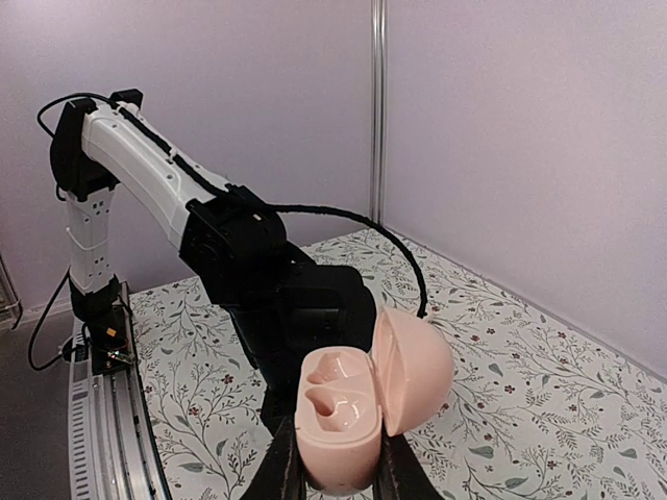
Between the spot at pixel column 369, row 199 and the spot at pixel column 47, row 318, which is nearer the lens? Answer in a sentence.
The spot at pixel column 47, row 318 sits closer.
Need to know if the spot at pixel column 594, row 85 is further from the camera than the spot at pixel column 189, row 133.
no
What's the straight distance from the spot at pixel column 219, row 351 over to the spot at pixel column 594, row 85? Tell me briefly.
Roughly 0.787m in a straight line.
